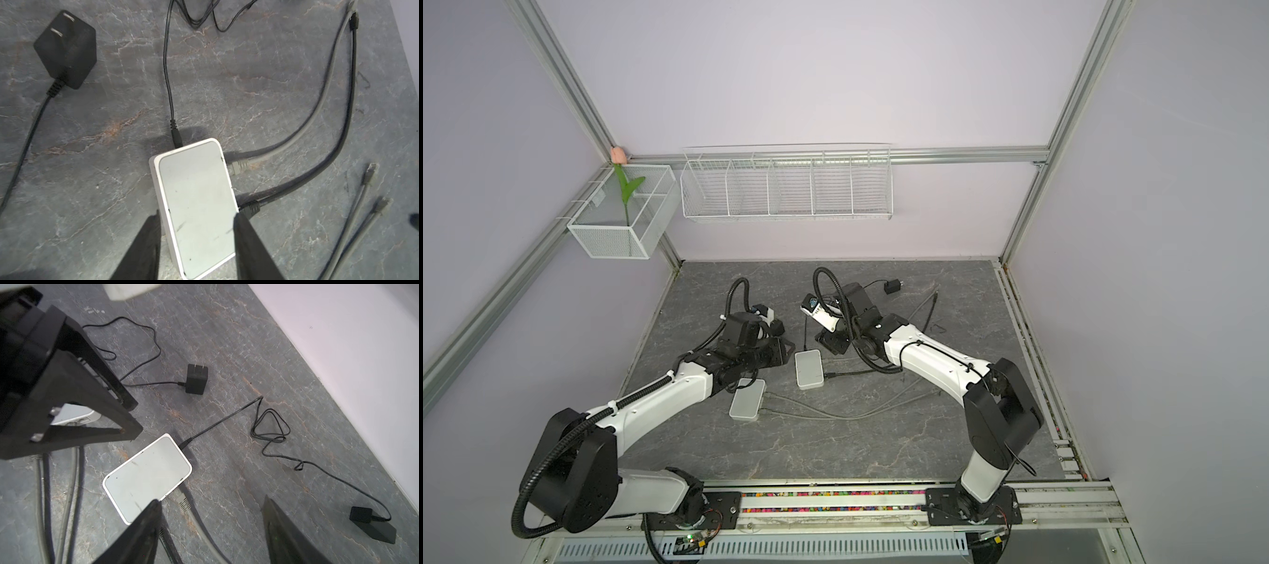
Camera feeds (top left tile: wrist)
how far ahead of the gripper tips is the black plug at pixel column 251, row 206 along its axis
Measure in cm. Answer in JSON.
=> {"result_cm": 9.2}
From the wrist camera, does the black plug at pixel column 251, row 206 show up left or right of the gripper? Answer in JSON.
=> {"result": "right"}
